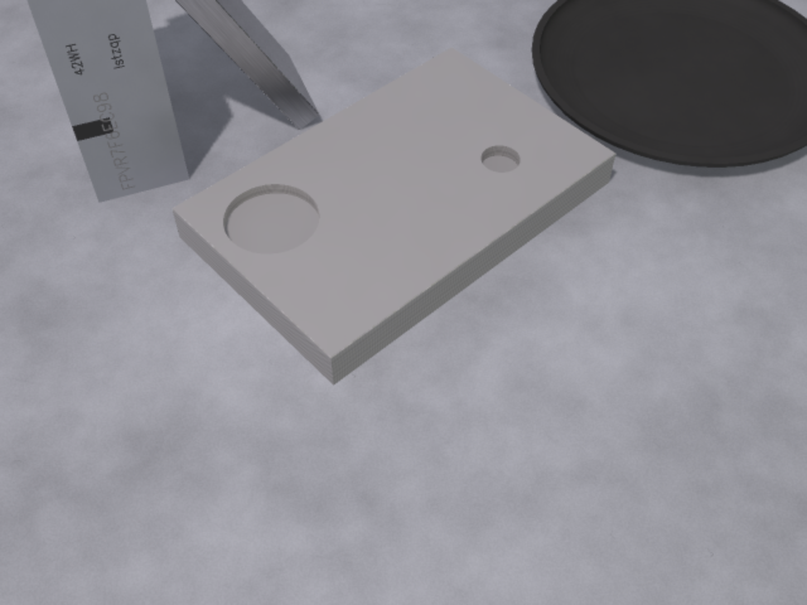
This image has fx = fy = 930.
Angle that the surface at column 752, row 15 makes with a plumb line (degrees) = 70°
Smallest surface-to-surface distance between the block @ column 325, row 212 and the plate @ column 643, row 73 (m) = 0.011 meters
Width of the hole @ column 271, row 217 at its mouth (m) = 0.048 meters
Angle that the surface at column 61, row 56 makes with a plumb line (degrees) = 0°
